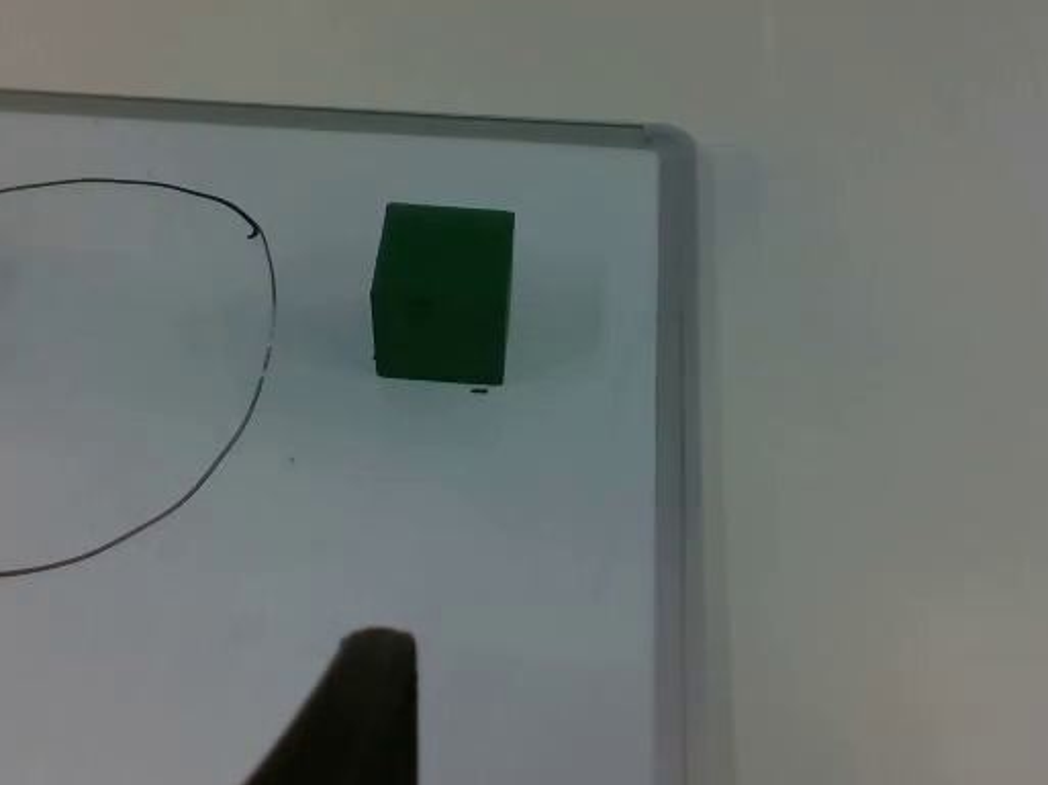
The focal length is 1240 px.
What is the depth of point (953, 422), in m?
0.479
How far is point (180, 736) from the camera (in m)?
0.394
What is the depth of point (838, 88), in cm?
61.8
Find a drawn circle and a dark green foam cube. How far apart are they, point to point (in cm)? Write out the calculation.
Drawn circle: at (45, 362), depth ≈ 49.8 cm
Dark green foam cube: at (440, 293), depth ≈ 45.3 cm
Difference in the image plane ≈ 16.0 cm
Depth difference = 49.8 − 45.3 = 4.5 cm
Total distance = √(difference in the image plane² + depth difference²) = √(16.0² + 4.5²) = 16.6 cm
